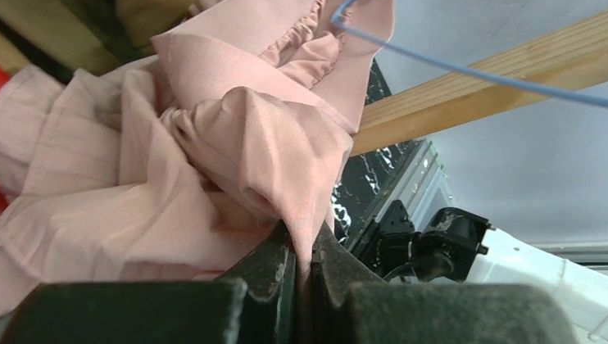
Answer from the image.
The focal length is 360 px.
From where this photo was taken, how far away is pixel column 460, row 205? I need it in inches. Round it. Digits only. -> 30
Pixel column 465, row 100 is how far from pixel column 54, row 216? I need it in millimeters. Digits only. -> 218
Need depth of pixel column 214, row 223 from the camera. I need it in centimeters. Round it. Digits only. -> 15
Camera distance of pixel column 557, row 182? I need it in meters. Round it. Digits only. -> 0.62
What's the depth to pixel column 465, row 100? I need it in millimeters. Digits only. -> 194
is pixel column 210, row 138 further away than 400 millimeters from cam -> no
